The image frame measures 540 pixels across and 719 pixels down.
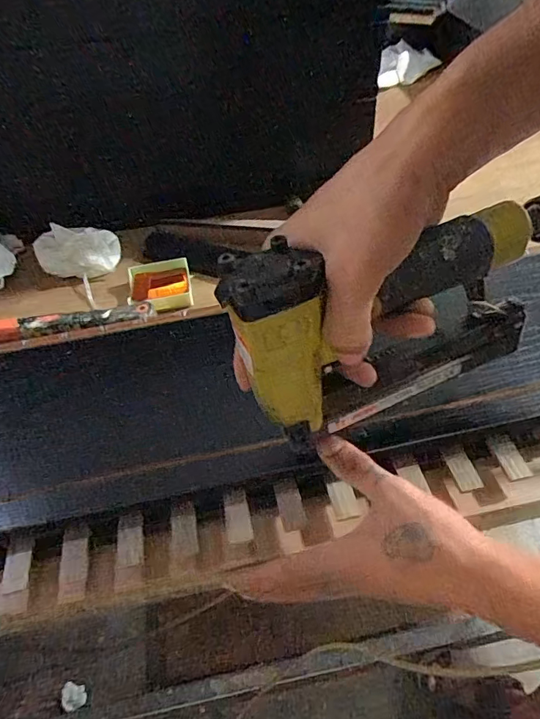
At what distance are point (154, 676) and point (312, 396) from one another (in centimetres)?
100.2

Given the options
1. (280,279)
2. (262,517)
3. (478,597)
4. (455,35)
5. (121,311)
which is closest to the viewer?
(280,279)

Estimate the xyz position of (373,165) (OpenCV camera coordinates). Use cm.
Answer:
(4.8, -8.9, 21.3)

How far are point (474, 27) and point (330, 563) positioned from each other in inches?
43.69

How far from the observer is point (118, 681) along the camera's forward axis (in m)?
0.980

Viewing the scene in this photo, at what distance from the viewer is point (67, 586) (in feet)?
0.978

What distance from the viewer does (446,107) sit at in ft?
0.683

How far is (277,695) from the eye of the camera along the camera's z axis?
964 mm

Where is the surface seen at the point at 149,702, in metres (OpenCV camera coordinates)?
(-0.250, 0.712, 0.957)

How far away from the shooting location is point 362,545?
0.897ft

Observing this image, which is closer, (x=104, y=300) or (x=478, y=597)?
(x=478, y=597)

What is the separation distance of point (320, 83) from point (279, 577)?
0.485m

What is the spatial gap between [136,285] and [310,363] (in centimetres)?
34.5

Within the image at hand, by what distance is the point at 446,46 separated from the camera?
3.036 feet

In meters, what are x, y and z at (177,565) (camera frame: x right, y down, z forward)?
(-0.061, 0.134, 0.301)

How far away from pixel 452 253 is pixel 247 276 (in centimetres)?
10.9

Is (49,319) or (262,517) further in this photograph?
(49,319)

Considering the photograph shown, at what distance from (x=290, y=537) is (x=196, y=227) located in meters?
0.390

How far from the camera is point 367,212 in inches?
8.07

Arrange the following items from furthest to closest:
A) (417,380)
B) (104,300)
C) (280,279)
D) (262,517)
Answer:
1. (104,300)
2. (262,517)
3. (417,380)
4. (280,279)

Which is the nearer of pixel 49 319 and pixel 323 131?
pixel 49 319

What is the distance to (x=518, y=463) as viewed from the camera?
0.326 m

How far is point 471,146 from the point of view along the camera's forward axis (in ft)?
0.728
